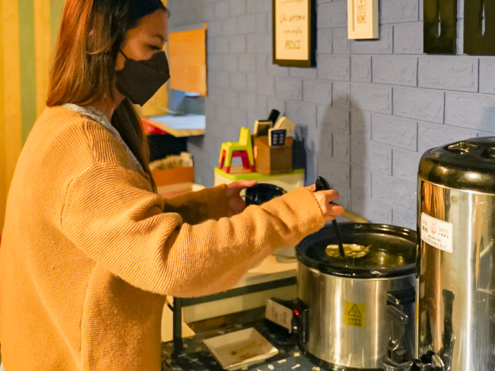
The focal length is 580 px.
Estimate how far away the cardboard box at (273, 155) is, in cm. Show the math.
Edge pixels: (253, 154), (291, 154)
Physical span ≈ 14.8 cm
Span in the image = 291 − 253 = 38 px
Depth = focal length × physical span ÷ span in the image = 580 × 14.8 ÷ 38 = 225.9 cm
